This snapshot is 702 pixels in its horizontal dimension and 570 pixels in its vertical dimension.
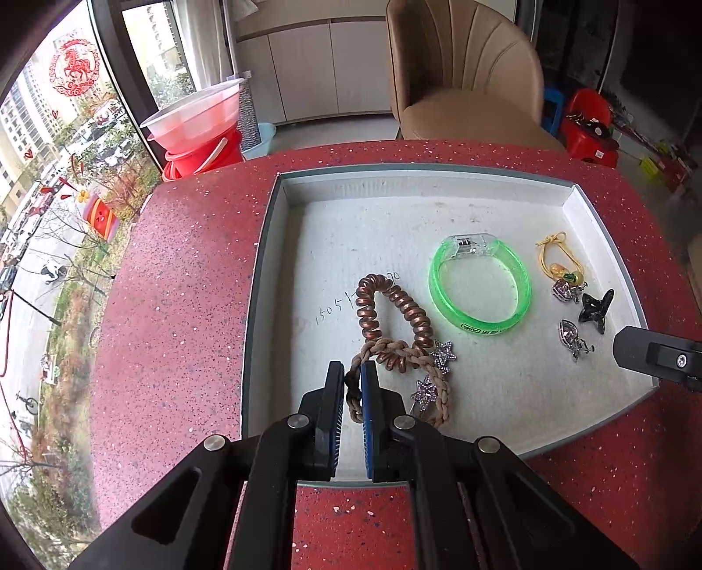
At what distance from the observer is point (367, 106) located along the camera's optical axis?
1.185 meters

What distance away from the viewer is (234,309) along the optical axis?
18.3cm

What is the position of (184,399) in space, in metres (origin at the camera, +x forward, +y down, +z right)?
(0.153, 0.070, -0.118)

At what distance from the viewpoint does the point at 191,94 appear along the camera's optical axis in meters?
0.687

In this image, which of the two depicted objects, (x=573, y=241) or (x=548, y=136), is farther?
(x=548, y=136)

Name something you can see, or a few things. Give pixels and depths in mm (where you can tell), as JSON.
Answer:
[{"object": "green bangle", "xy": [481, 285]}, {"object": "shallow white tray", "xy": [373, 228], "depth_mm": 203}, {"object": "red speckled table", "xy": [184, 285], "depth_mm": 195}, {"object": "copper coil hair tie", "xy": [395, 307]}, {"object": "clear basin", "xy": [198, 127]}, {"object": "beige chair", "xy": [465, 88], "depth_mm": 649}]

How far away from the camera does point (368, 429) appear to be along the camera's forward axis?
3.07 inches

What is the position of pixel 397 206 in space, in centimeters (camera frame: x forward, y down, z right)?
(21.3, -7.7, 3.6)

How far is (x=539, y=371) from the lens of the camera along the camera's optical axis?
0.146m

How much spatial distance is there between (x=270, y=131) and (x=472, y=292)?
1354 millimetres

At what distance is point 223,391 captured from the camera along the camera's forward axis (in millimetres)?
156

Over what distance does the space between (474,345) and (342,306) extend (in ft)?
0.293

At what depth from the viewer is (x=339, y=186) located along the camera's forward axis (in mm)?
207

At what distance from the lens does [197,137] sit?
0.632m

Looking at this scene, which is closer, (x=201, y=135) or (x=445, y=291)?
(x=445, y=291)

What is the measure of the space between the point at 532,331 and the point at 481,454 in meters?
0.133

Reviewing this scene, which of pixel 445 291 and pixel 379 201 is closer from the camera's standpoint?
pixel 445 291

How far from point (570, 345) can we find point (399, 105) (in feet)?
2.227
